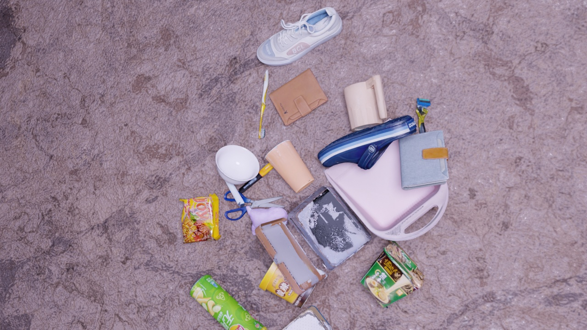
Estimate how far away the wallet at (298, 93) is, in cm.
110.9
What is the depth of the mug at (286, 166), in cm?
107.4
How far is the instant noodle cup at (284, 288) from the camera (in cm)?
102.6
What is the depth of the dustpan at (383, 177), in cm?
97.2
